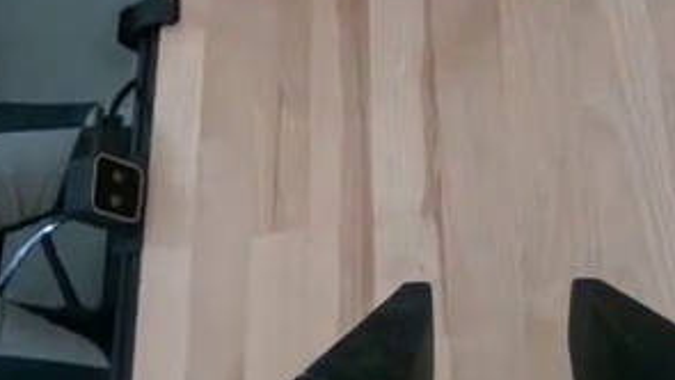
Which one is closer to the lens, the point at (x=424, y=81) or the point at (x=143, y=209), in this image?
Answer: The point at (x=424, y=81)
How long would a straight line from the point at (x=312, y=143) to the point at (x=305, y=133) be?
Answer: About 1 cm
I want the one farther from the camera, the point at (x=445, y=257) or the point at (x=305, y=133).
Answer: The point at (x=305, y=133)
